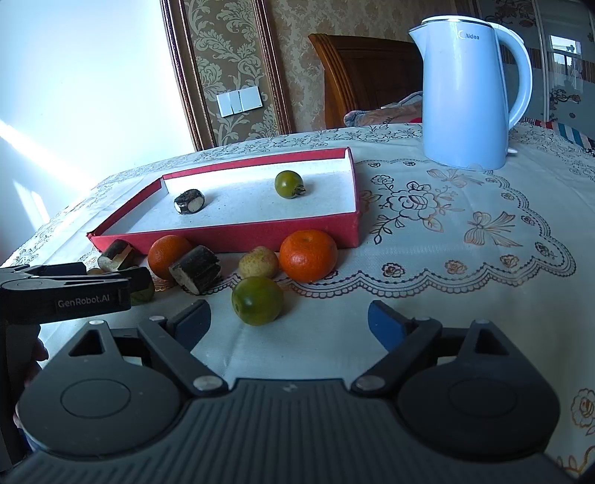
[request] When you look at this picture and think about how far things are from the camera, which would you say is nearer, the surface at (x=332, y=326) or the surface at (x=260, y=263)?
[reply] The surface at (x=332, y=326).
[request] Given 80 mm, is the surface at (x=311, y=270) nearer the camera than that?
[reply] No.
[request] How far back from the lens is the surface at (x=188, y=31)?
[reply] 742 mm.
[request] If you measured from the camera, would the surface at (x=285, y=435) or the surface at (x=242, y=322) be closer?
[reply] The surface at (x=285, y=435).
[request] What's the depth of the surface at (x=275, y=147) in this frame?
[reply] 571 mm.
